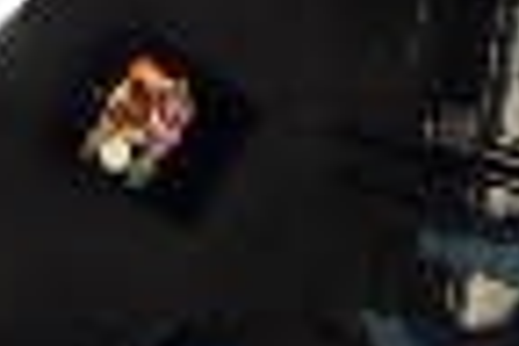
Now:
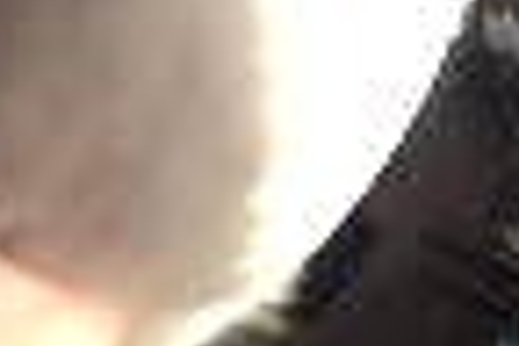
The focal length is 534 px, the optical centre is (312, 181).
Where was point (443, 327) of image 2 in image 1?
[369, 232]
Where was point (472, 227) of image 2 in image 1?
[376, 111]
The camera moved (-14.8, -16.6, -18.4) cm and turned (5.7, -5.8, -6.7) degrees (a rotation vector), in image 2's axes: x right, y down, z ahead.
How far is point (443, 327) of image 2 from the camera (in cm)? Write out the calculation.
In image 1: (369, 232)
Lens distortion: too large to triangulate
Depth ≈ 192.4 cm
